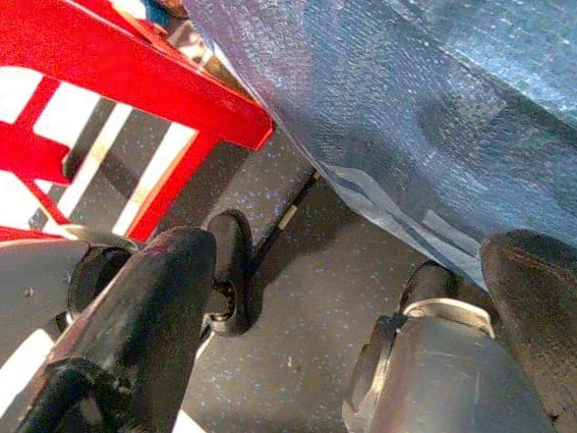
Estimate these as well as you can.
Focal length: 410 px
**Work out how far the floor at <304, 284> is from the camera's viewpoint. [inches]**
25.8in, roughly.

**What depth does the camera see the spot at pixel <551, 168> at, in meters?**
Close to 0.121m.

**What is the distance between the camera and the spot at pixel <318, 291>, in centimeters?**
Approximately 64.8cm.

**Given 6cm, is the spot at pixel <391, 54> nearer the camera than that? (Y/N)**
N

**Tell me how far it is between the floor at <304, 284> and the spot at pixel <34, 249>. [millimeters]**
It's about 406mm.

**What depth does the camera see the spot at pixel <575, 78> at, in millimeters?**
About 89mm.

